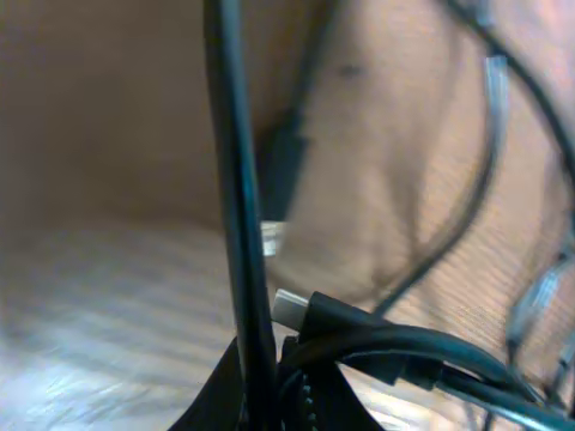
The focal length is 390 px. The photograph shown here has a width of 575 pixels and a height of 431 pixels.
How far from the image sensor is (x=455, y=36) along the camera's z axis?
0.462ft

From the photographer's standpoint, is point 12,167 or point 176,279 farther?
point 176,279

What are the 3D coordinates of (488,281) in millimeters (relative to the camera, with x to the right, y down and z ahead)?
(102, 34, 200)

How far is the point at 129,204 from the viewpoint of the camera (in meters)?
0.104

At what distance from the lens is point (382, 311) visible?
167 mm

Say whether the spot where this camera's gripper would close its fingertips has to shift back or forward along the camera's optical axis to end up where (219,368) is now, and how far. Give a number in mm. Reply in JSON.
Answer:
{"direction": "back", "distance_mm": 22}

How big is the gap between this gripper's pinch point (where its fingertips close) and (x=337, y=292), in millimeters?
60

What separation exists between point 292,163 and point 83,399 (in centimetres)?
9.6

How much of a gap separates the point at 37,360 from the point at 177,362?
40mm

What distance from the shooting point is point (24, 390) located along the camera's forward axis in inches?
4.15

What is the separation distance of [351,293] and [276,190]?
5.8 cm

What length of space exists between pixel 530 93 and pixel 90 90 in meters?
0.174

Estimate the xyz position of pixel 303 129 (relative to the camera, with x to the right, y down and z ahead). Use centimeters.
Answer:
(0.5, -2.7, 12.2)

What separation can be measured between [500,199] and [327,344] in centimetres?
14.2

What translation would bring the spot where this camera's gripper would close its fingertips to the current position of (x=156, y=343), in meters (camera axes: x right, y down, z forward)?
(-0.038, 0.006, 0.025)

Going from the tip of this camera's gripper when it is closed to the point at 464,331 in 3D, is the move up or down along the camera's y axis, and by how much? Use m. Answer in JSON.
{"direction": "down", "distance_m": 0.026}

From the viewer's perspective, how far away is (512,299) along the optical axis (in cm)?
21.7

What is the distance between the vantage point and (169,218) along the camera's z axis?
4.34 inches

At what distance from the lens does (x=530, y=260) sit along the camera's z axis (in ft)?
0.703

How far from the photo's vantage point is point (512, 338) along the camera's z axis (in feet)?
0.760

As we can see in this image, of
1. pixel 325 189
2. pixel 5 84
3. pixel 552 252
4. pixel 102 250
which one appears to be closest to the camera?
pixel 5 84

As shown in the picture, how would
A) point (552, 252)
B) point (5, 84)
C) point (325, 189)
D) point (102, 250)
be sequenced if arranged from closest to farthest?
point (5, 84) < point (102, 250) < point (325, 189) < point (552, 252)

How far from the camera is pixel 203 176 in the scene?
111 millimetres

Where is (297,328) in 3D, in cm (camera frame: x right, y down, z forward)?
(0.2, 2.5, 8.8)

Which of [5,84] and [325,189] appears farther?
[325,189]

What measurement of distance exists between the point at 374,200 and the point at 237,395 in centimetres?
9.8

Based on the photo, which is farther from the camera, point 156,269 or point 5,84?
point 156,269
